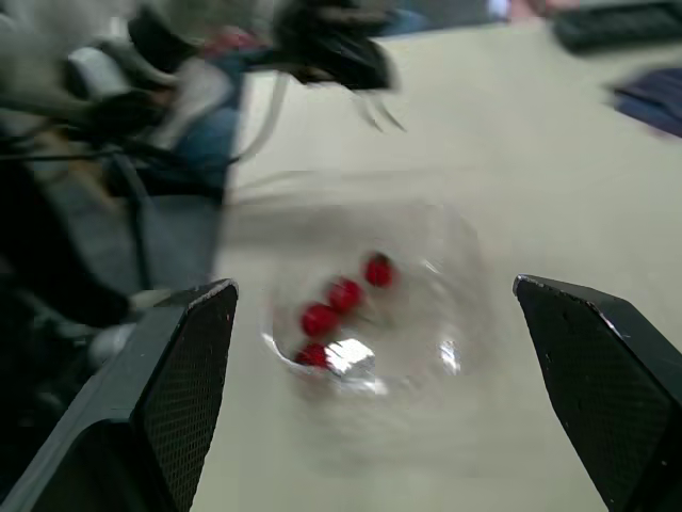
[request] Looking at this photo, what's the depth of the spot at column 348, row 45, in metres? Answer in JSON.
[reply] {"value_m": 0.273}
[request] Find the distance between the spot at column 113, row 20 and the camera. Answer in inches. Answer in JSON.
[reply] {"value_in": 14.7}
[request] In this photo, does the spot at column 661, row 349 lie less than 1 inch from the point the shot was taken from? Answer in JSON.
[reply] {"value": false}
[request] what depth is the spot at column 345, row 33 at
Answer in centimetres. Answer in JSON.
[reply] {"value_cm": 27.6}
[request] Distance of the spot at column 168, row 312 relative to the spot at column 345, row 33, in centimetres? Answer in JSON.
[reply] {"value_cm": 25.9}
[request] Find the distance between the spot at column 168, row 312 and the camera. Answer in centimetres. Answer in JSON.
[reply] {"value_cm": 7.3}
